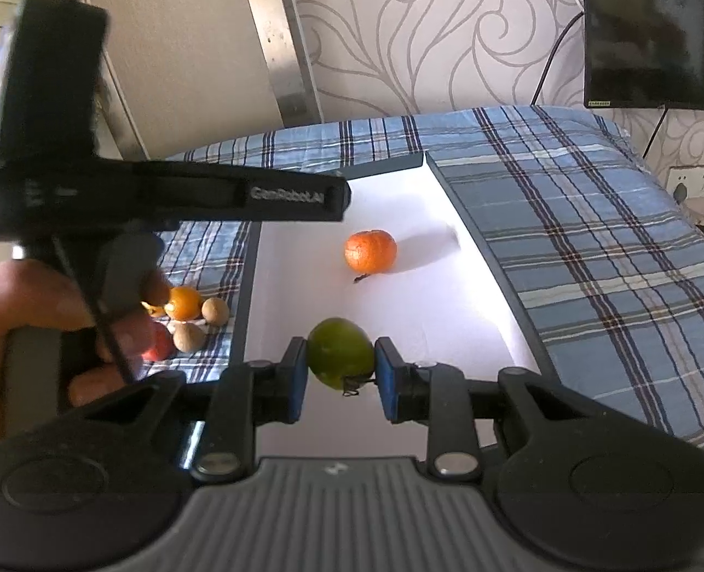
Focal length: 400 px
Question: As seen in the photo, which lies farther from the camera: pixel column 390, row 311 or pixel column 23, row 124?
Answer: Pixel column 390, row 311.

Question: In three-dimensional space, how far apart are pixel column 86, row 83 and pixel column 166, row 397? Roughly is fine.
Answer: 94 mm.

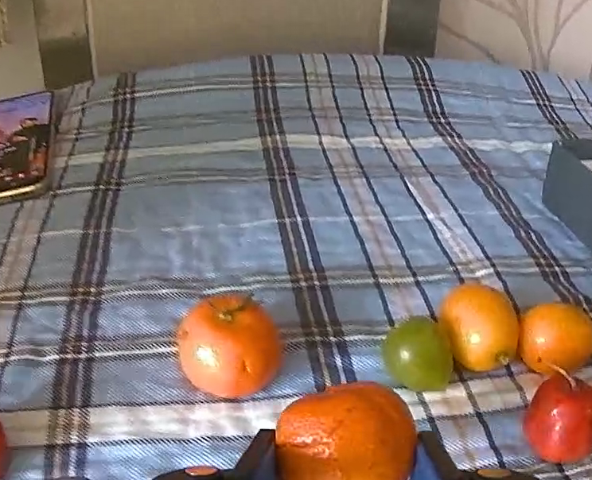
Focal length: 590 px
Question: As seen in the photo, which lies farther from the camera: pixel column 578, row 451 or pixel column 384, row 413?
Answer: Pixel column 578, row 451.

Question: In three-dimensional space, how far apart are pixel column 212, row 112 and pixel column 315, row 203? Roughly is fine.
Answer: 136 mm.

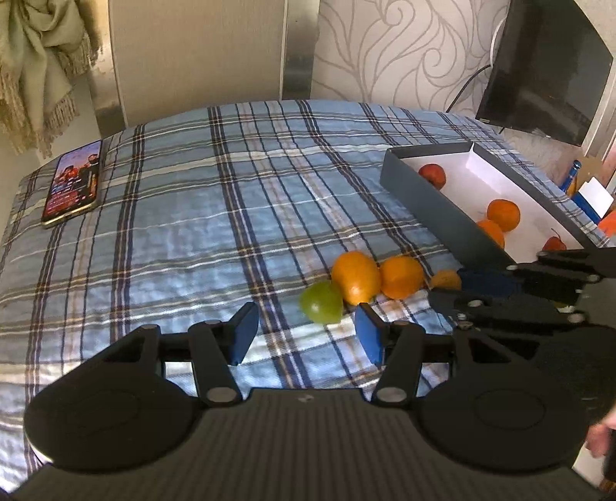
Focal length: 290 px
Question: As seen in the photo, which lies farther from the camera: pixel column 295, row 375 or pixel column 135, row 93?
Answer: Pixel column 135, row 93.

Question: In three-dimensional space, how far apart are pixel column 135, row 93 and pixel column 298, row 15? Roughly is fine.
Answer: 299 mm.

